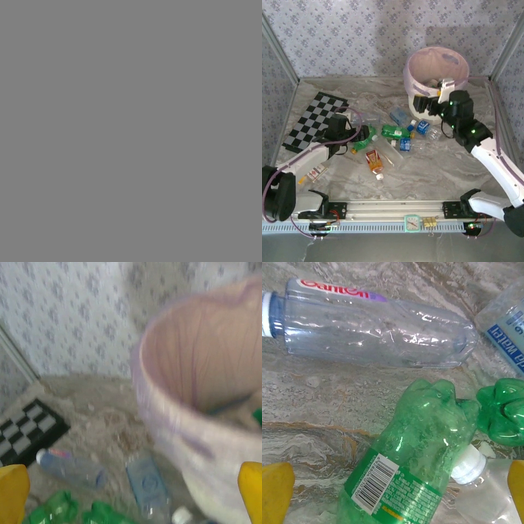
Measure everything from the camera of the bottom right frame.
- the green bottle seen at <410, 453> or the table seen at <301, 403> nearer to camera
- the green bottle
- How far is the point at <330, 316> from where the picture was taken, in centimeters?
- 15.0 cm
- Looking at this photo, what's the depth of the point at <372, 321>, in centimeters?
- 15.8 cm
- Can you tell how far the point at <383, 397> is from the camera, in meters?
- 0.198 m
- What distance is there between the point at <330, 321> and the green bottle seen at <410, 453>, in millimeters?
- 105 mm
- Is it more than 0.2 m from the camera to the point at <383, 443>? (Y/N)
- N
